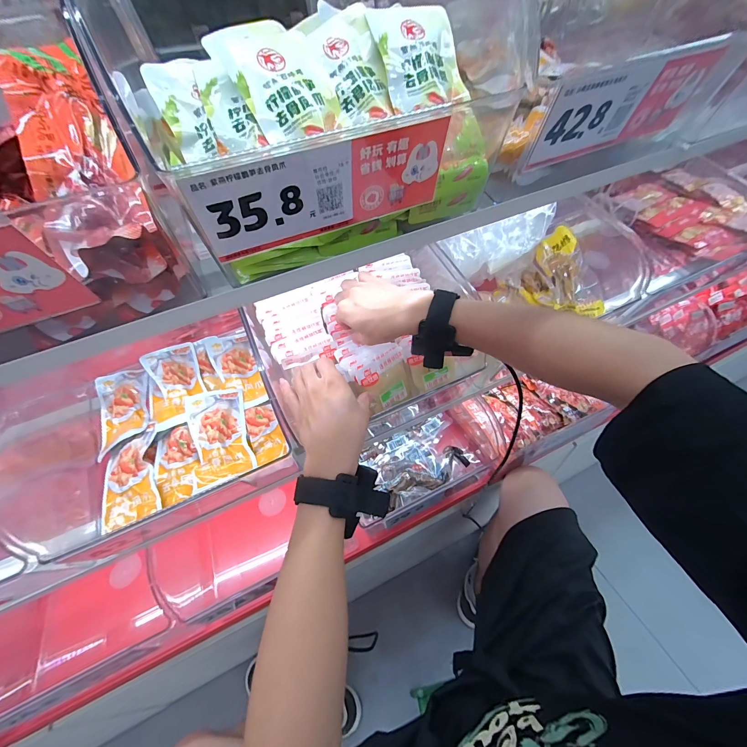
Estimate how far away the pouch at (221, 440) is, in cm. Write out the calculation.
Opposite edges: (208, 392), (226, 480)
True span ≈ 11.4 cm
Span in pixels = sqrt((226 - 208)^2 + (480 - 392)^2) = 90 px
Focal length ≈ 320 px
Depth = focal length * true span / span in pixels = 320 * 11.4 / 90 = 40.5 cm
